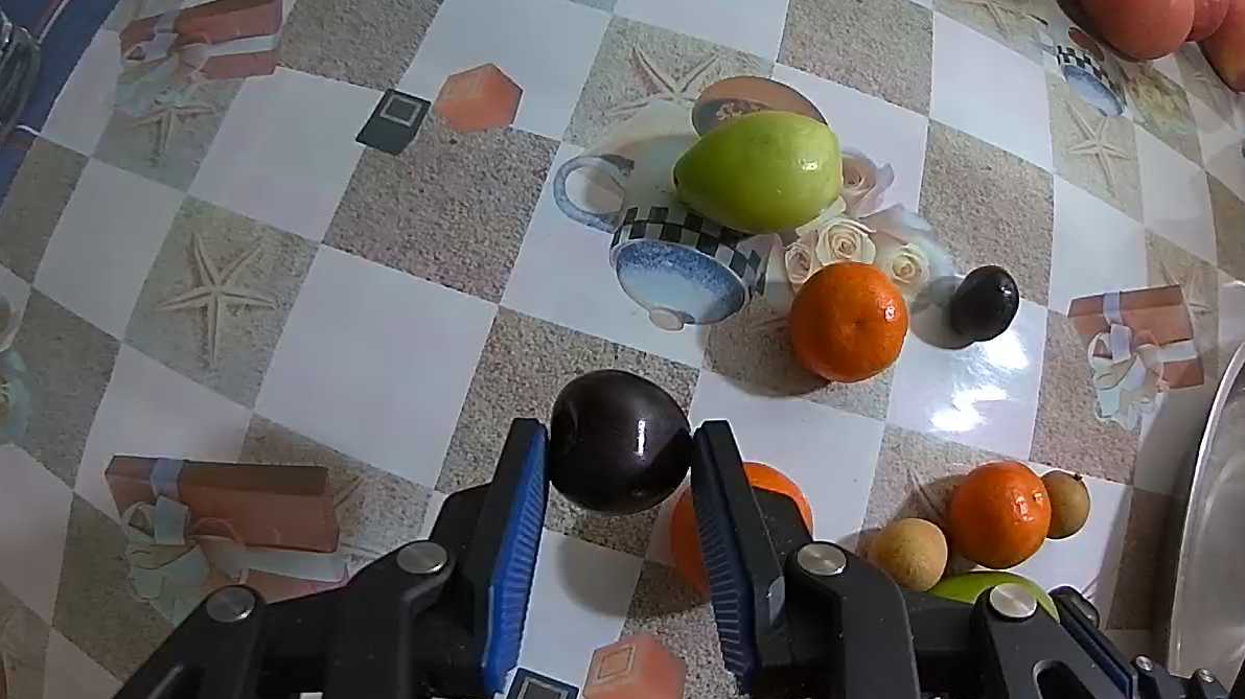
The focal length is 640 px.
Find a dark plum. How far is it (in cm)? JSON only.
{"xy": [619, 440], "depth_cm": 11.5}
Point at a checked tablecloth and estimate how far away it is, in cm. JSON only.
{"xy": [350, 305], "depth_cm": 20.0}
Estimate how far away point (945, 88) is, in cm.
24.1
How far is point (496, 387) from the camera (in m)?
0.196
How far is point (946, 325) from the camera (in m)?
0.211
